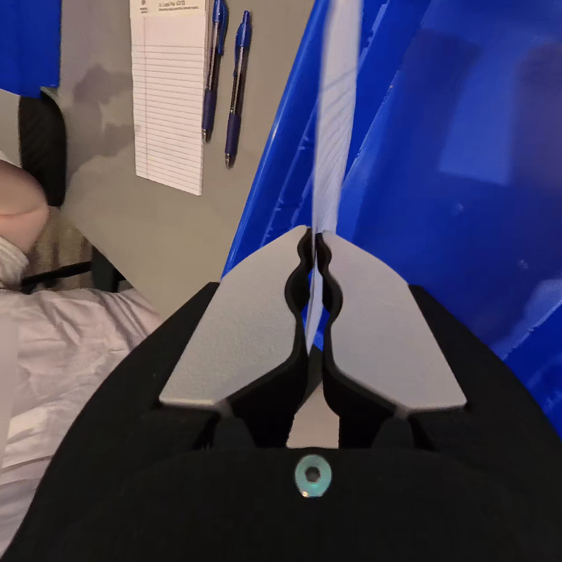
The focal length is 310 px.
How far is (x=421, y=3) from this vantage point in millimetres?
185

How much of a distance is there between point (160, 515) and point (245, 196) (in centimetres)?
32.0

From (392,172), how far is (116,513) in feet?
0.826

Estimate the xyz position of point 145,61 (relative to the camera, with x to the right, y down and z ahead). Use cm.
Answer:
(-15.8, -26.5, 37.5)

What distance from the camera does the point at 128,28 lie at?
37.9 cm

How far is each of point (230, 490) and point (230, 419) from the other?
13 millimetres

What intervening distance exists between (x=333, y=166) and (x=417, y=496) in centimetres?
11.5

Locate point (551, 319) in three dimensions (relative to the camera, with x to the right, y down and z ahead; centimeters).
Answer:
(18.6, 2.5, 19.7)

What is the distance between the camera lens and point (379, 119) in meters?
0.233

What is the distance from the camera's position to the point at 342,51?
0.115m

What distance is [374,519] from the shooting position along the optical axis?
0.150 ft

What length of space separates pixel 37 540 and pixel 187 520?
2.2cm

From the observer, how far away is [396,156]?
233 mm

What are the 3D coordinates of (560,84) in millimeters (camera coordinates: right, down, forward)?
(170, -120, 162)

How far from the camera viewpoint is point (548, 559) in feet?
0.132

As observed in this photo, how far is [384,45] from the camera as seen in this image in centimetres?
18.8

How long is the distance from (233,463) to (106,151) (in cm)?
53.8

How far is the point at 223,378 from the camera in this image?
0.071m
